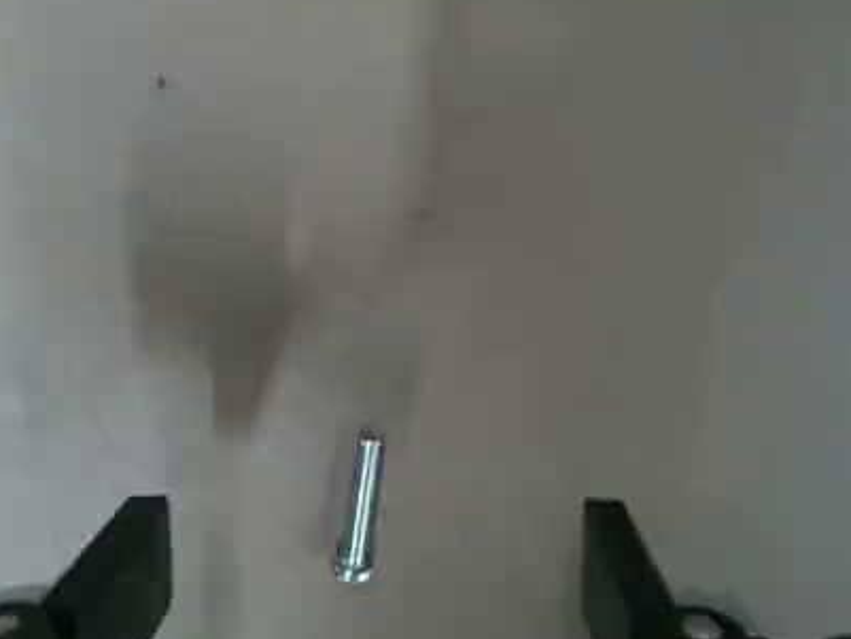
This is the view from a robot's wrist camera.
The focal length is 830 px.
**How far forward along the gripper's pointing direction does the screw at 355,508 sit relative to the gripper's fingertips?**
~27 millimeters

